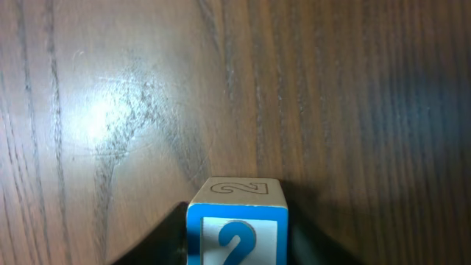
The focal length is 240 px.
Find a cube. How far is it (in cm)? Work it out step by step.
Pixel: (238, 207)
Edge pixels: (187, 220), (287, 220)
Span in pixels = 287 - 187 = 100 px
Actual span ~ 3.0 cm
Distance = focal length * actual span / span in pixels = 240 * 3.0 / 100 = 7.2 cm
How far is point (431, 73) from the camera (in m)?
0.089
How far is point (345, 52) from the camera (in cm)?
9.1
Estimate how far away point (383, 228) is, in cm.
9.4
